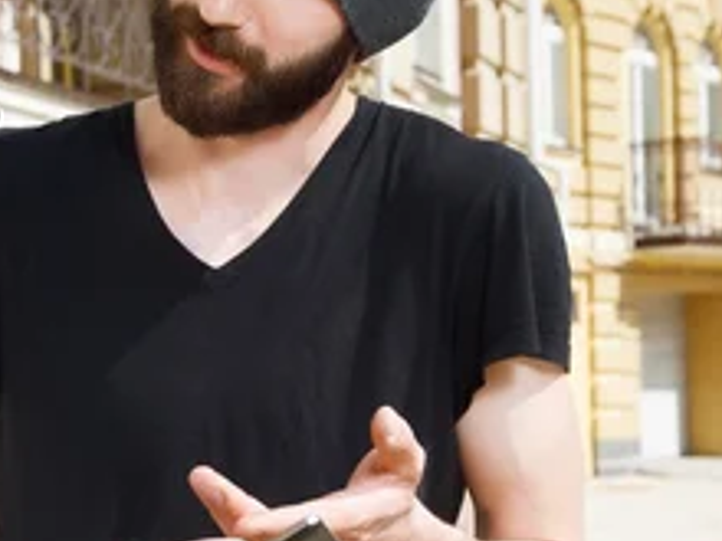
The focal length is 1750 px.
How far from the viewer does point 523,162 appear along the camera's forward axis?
5.98 feet

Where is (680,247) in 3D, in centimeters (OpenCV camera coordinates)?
(428, -29, 2409)

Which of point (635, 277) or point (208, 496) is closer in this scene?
point (208, 496)

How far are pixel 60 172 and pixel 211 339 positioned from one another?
258mm

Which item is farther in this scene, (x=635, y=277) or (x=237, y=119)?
(x=635, y=277)

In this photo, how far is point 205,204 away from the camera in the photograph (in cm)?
180

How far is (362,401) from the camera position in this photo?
174 centimetres

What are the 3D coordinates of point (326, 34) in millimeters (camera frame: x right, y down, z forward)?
(-36, -236, 1779)

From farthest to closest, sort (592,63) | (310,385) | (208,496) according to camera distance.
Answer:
(592,63) → (310,385) → (208,496)

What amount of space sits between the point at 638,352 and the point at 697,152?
2.99 metres

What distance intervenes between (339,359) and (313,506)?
283mm

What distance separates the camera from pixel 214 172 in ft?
5.95

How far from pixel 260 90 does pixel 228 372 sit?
0.94ft

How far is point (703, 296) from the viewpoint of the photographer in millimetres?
26243

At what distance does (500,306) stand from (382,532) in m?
0.31

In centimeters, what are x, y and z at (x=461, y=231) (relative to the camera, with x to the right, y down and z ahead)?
(10, -4, 177)

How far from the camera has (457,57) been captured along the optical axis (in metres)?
18.5

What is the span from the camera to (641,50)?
2509 cm

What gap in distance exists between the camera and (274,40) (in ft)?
5.76

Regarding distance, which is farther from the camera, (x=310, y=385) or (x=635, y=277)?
(x=635, y=277)

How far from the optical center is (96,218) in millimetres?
1780

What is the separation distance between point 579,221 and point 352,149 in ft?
70.4

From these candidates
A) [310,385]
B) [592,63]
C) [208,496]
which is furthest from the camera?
[592,63]
